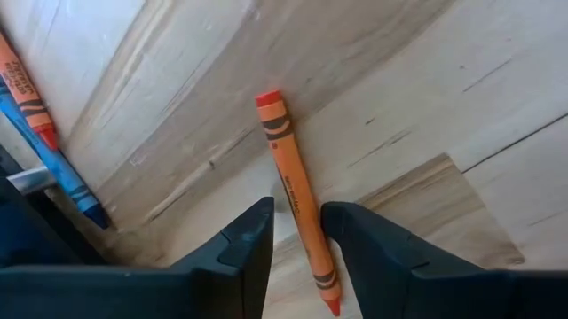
Operator: If someone said the orange crayon at (275, 116) is to the right of the blue crayon at (67, 178) in this photo, would they be right?
Robot: yes
Operator: If this were one lens of a stereo pair, which would show the larger disparity between left and right images: the blue crayon at (67, 178) or the orange crayon at (275, 116)?
Robot: the orange crayon
